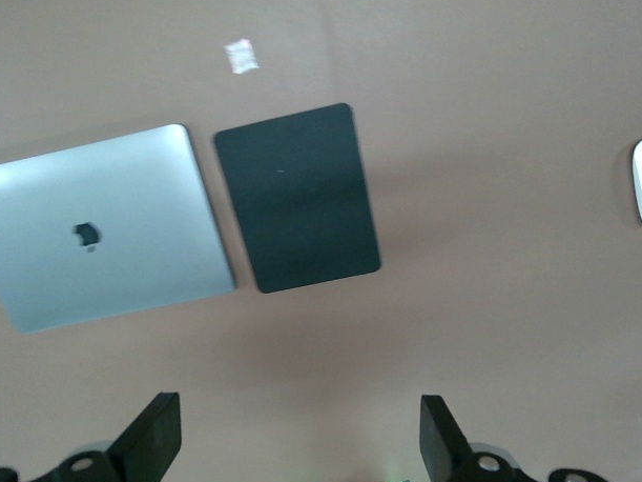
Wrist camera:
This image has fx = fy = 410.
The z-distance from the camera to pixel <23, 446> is 0.621 meters.
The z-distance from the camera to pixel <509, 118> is 0.462 meters.
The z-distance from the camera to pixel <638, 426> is 0.597 meters.
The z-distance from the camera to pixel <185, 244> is 0.502 meters.
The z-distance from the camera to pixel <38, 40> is 0.443 meters.
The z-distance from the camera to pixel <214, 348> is 0.561 meters.
